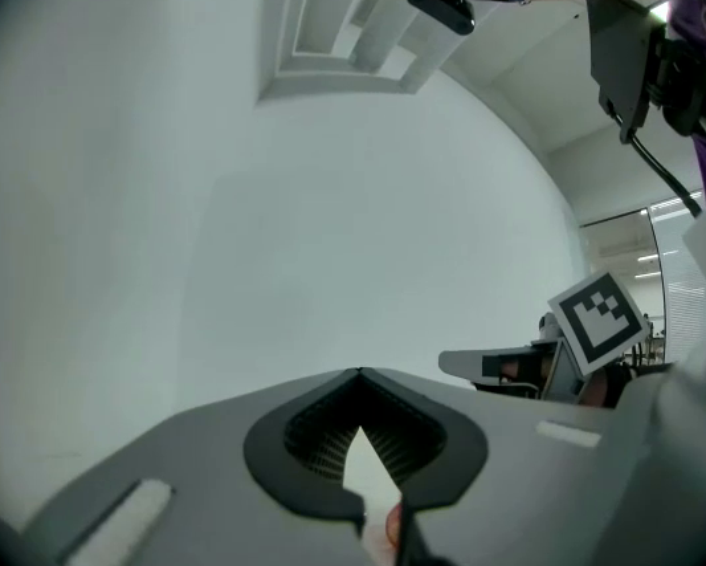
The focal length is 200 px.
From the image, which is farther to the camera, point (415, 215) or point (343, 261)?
point (415, 215)

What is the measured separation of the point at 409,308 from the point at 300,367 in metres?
0.299

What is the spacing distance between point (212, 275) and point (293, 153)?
13.99 inches

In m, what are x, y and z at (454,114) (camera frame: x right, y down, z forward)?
(0.498, -0.837, 0.734)

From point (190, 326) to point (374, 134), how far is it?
72.0 centimetres

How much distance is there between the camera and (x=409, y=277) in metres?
0.508

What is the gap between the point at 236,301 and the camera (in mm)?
384

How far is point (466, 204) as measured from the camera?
641 mm

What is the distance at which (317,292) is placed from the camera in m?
0.434

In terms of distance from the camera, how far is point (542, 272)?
0.776 m

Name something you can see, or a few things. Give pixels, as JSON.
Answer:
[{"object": "apple", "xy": [394, 529]}]

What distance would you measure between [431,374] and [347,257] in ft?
1.269

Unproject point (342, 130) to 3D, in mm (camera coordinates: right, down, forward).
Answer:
(-36, -454, 506)

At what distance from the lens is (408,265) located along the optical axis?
51.1 cm

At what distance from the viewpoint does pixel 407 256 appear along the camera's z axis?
1.685 ft

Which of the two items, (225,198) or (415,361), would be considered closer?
(225,198)

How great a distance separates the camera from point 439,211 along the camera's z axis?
58.3 centimetres

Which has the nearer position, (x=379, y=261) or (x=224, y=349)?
(x=224, y=349)
